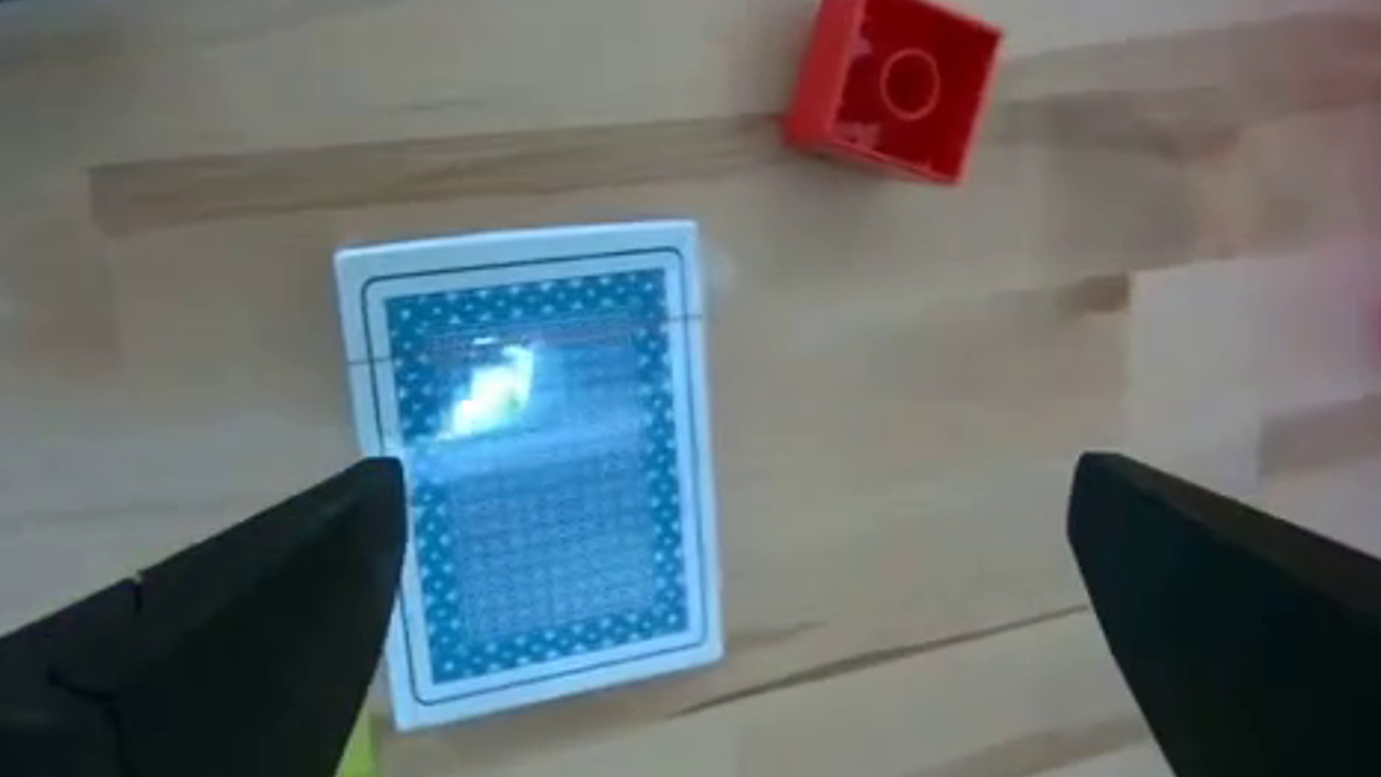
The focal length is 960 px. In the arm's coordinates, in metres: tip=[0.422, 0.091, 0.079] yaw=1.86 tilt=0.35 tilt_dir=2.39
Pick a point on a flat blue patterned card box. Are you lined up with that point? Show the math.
Flat blue patterned card box: at (537, 467)
Where the gripper would land: (596, 364)
Gap right in the image ≈ -0.012 m
Gap up in the image ≈ -0.018 m
Image right, in the arm's axes = (cos(yaw), sin(yaw)) = (cos(1.86), sin(1.86)) = (-0.285, 0.958)
Image up, in the arm's axes = (-sin(yaw), cos(yaw)) = (-0.958, -0.285)
Move = gap right × image right + gap up × image up = -0.012 × (-0.285, 0.958) + (-0.018) × (-0.958, -0.285) = (0.021, -0.006) m
Target = tip + move = (0.422, 0.091) + (0.021, -0.006) = (0.443, 0.085) m
Length of the move = √(0.021² + (-0.006)²) = 0.022 m
Lined up (within 0.02 m)? 0.022 ≥ 0.02, so no
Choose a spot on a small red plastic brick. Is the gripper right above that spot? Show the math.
Small red plastic brick: at (890, 78)
Where the gripper would land: (596, 364)
Gap right in the image ≈ 0.062 m
Gap up in the image ≈ 0.053 m
Image right, in the arm's axes = (cos(yaw), sin(yaw)) = (cos(1.86), sin(1.86)) = (-0.285, 0.958)
Image up, in the arm's axes = (-sin(yaw), cos(yaw)) = (-0.958, -0.285)
Move = gap right × image right + gap up × image up = 0.062 × (-0.285, 0.958) + 0.053 × (-0.958, -0.285) = (-0.068, 0.044) m
Target = tip + move = (0.422, 0.091) + (-0.068, 0.044) = (0.354, 0.135) m
Length of the move = √((-0.068)² + 0.044²) = 0.081 m
Lined up (within 0.02 m)? 0.081 ≥ 0.02, so no
